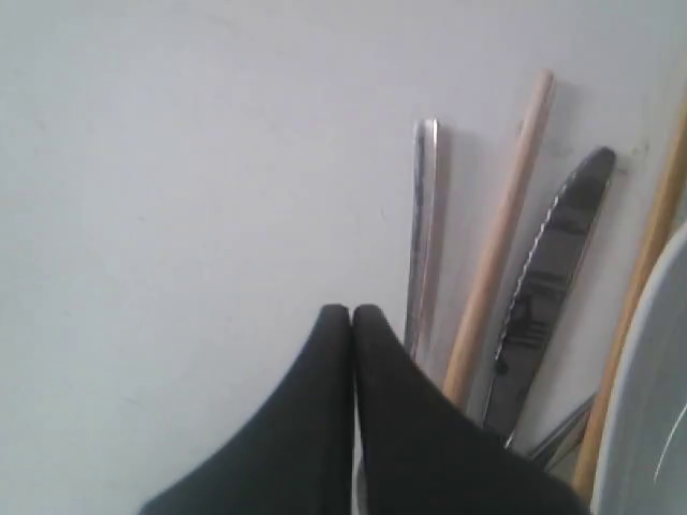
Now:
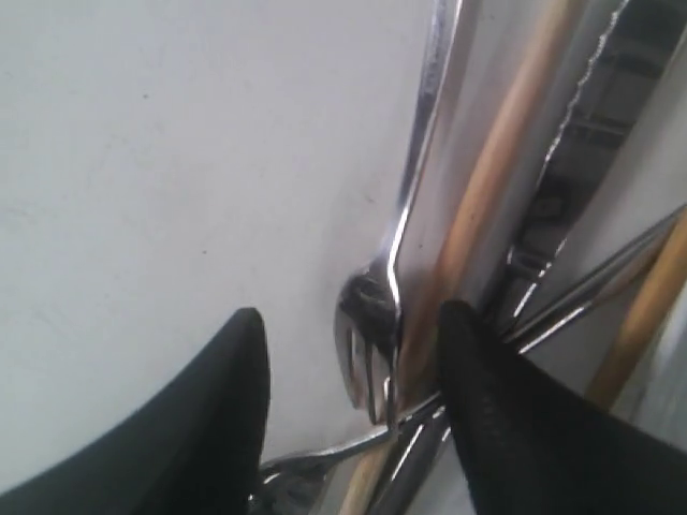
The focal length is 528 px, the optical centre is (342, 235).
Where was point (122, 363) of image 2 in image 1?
out of view
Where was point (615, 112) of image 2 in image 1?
[538, 324]
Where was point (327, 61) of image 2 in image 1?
[341, 293]
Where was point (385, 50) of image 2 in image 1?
[379, 286]
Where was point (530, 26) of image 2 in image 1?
[472, 270]
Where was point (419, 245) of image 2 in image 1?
hidden
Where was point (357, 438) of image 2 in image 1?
out of view
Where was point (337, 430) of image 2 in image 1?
out of view
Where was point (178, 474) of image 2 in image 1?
on the gripper
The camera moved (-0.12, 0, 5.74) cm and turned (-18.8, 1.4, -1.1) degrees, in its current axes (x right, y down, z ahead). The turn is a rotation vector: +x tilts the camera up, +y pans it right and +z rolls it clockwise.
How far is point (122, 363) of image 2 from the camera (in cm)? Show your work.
In image 1: out of view, so can't triangulate
Depth by eye: about 14.9 cm
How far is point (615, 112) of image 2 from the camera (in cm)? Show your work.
In image 1: (538, 324)
Lens distortion: small
Without the rotation = (538, 324) rotated by (18.8, -1.4, 1.1) degrees = (523, 153)
Parallax in x = 523 - 615 = -92 px
Pixels from centre = 523 - 342 = 181 px
Depth = (focal length * move right - pixels from centre * move ahead) / parallax = (528 * (-0.12) - 181 * 5.74) / (-92) = (-63.36 - 1038.94) / (-92) = -1102.3 / (-92) = 12.0 cm
